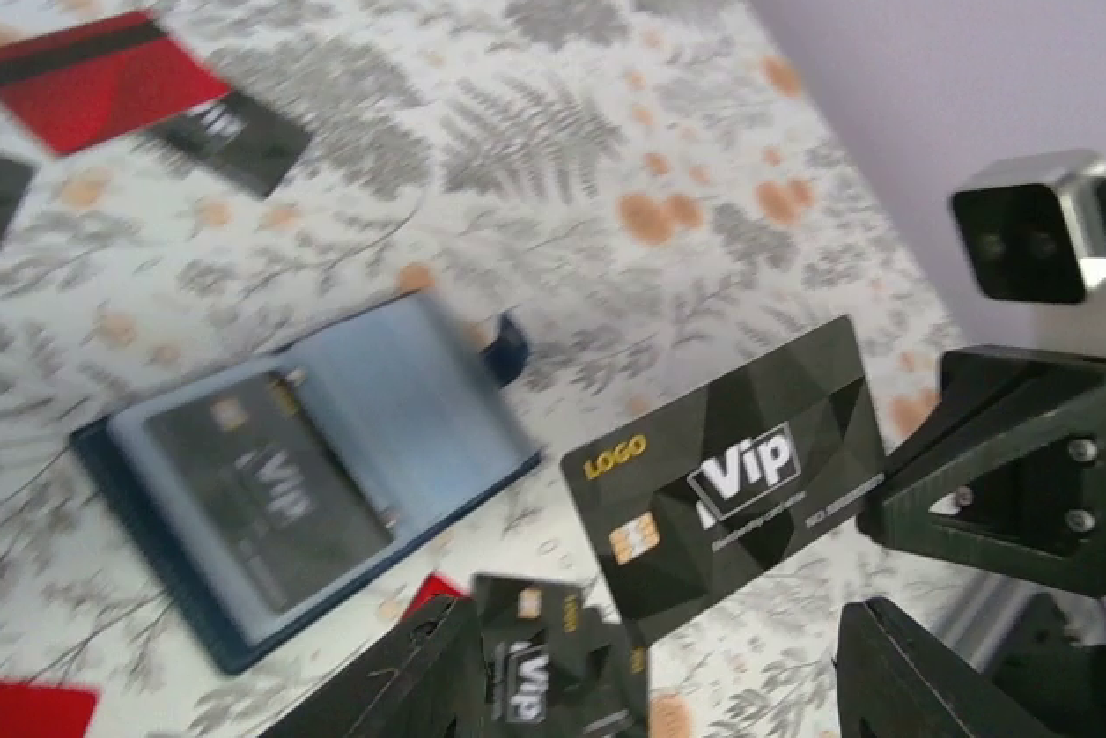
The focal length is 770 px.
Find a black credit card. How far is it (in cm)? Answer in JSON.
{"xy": [296, 522], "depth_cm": 28.3}
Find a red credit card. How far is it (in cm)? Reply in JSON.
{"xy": [94, 81], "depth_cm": 32.7}
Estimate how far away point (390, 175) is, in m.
0.397
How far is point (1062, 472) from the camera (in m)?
0.220
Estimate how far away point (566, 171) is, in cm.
47.7
